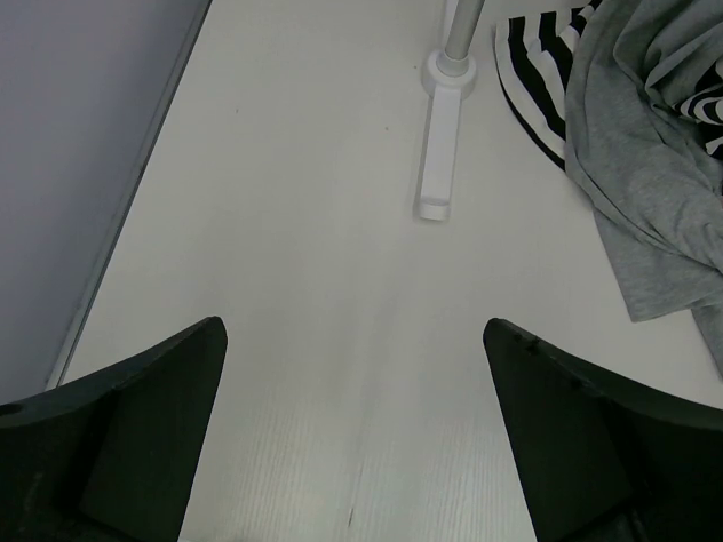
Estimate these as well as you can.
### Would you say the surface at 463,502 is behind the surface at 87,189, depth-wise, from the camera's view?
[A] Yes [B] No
[B]

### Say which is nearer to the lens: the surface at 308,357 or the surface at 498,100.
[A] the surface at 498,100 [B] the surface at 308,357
[B]

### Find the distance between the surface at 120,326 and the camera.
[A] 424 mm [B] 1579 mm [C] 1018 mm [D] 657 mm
[A]

